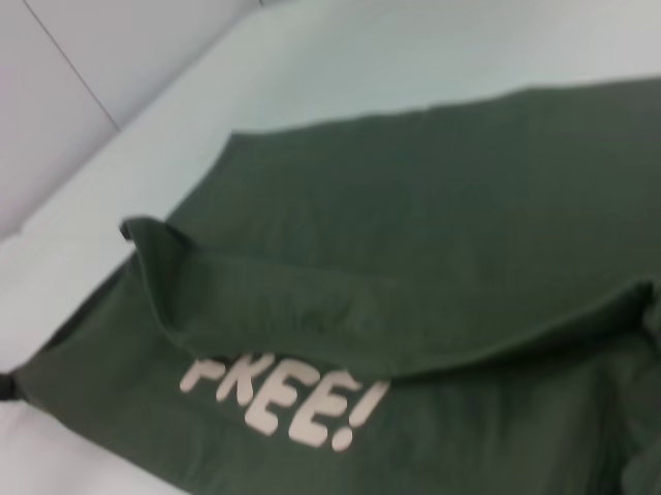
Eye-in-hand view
The point at [61, 132] has a depth from the camera of 91.1 centimeters.
The point at [190, 177] has a depth from the camera of 73.6 centimeters.
The point at [498, 51] has a depth from the camera of 64.5 centimeters.
The point at [160, 453] has a depth from the camera of 41.6 centimeters.
The point at [145, 102] has a depth from the camera of 101.0 centimeters.
The point at [122, 59] has a depth from the camera of 97.2 centimeters.
From the point at [160, 453] to the point at [247, 121] it is 47.9 centimeters.
